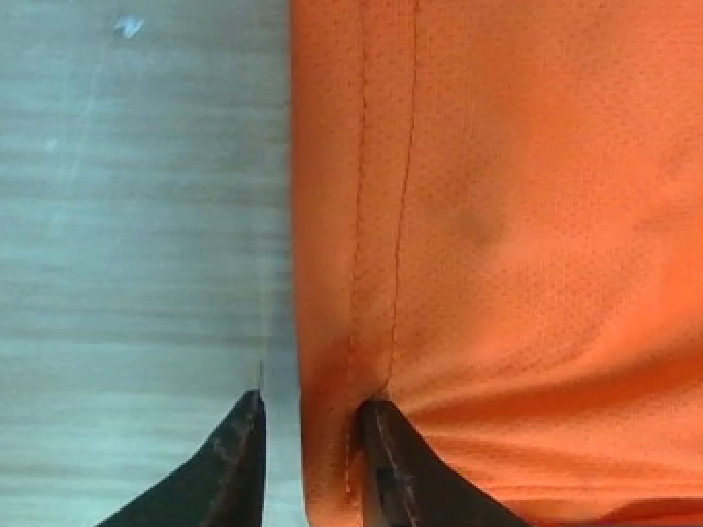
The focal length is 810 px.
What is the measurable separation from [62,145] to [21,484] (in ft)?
0.252

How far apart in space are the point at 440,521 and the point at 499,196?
0.197 feet

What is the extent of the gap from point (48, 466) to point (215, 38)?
9.4cm

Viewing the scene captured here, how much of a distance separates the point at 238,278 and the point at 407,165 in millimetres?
36

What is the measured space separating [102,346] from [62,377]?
0.036 feet

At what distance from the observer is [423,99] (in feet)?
0.403

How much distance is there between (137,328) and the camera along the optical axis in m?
0.144

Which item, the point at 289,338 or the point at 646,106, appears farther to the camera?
the point at 289,338

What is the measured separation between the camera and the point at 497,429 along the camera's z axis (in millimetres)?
148

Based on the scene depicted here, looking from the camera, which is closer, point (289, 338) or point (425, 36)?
point (425, 36)

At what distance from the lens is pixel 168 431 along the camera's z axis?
0.514ft

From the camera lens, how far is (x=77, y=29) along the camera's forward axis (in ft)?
0.389

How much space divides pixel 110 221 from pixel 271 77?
0.036 meters

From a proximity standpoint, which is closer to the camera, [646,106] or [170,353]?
[646,106]

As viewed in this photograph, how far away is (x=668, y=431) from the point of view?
0.149m

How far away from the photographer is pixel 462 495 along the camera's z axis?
0.095 m

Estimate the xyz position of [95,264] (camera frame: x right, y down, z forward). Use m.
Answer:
(-0.044, 0.000, 0.138)

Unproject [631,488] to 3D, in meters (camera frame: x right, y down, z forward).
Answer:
(0.055, 0.045, 0.158)

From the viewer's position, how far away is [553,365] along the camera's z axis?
0.470 feet

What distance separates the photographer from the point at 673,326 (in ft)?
0.467

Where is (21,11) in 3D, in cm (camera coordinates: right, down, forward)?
(-4.7, -3.6, 11.7)
